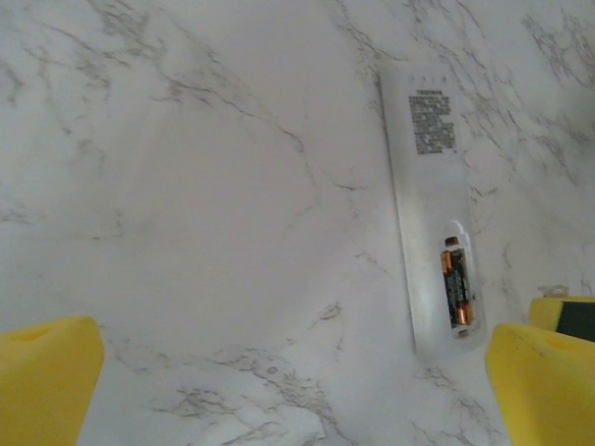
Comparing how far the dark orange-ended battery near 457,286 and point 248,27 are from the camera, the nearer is point 248,27.
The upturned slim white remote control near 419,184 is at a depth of 222 millimetres.
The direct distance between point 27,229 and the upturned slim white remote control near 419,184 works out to 194 millimetres.
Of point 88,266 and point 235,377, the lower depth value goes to point 88,266.
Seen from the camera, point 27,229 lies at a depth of 152 millimetres.
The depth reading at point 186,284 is 180 millimetres.
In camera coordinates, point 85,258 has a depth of 161 millimetres.
